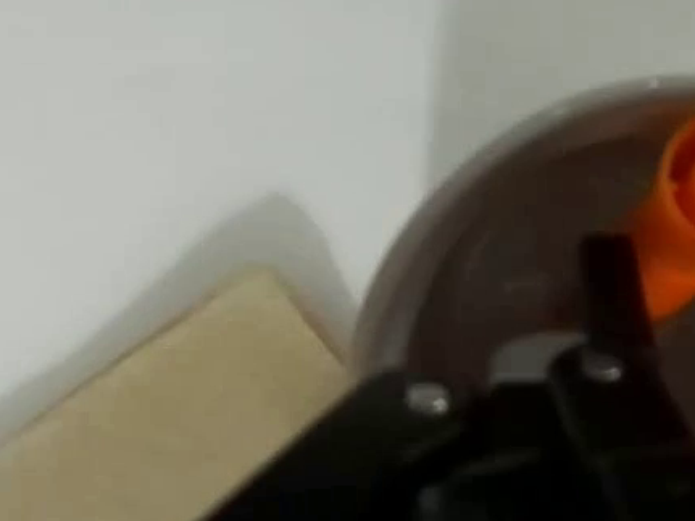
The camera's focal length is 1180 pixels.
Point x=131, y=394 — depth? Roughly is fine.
26cm
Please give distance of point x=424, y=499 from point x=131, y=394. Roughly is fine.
15cm
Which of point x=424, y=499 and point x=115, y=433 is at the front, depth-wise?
point x=424, y=499
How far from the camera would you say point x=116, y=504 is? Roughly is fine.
26cm
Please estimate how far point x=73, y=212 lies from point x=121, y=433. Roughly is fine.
5cm
